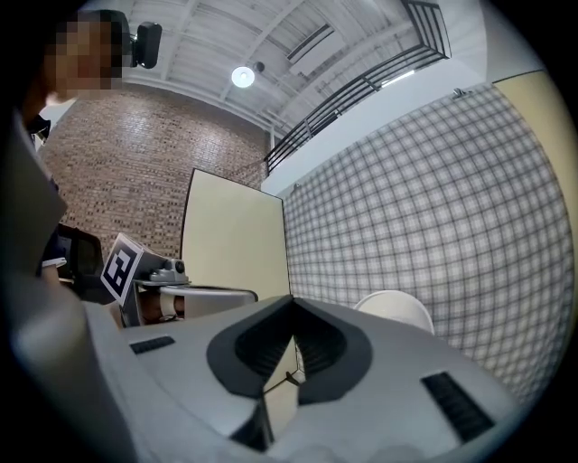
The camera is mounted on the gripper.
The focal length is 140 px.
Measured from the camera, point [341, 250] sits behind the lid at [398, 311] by 17.6 inches.
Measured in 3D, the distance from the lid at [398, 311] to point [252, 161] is 147.5 inches.
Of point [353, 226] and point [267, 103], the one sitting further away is point [267, 103].
